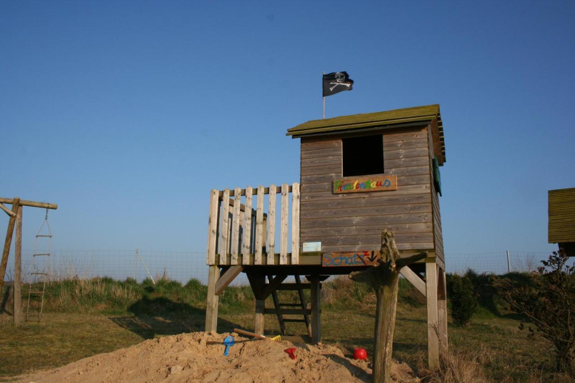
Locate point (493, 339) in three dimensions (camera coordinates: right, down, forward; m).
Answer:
(6.16, 4.44, 14.12)

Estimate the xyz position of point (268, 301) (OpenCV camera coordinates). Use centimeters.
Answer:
(-86, 498, 2125)

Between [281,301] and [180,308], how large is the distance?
4694mm

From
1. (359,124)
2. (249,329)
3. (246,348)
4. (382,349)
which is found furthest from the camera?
(249,329)

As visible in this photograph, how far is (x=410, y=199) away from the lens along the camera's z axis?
988 cm

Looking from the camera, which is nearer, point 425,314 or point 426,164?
point 426,164

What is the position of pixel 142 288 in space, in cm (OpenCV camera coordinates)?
(-639, 426, 2073)

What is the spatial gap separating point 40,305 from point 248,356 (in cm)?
1291

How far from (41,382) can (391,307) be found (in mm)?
6124

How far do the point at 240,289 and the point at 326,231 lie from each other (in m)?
12.5

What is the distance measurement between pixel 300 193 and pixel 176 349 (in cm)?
426

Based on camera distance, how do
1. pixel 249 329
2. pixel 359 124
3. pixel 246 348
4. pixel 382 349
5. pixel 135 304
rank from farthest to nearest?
pixel 135 304
pixel 249 329
pixel 359 124
pixel 246 348
pixel 382 349

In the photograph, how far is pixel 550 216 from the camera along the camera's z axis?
24266 millimetres

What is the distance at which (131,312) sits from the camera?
1842 cm

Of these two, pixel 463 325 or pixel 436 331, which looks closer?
pixel 436 331

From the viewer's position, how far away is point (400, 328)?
16406 mm

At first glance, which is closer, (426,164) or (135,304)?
(426,164)

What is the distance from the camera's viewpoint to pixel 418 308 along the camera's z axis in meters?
21.1

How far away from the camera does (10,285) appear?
55.1ft

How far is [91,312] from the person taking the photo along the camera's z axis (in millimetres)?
17969

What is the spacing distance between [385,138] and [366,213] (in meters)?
1.76

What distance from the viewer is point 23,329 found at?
551 inches

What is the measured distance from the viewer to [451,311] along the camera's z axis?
17.7m
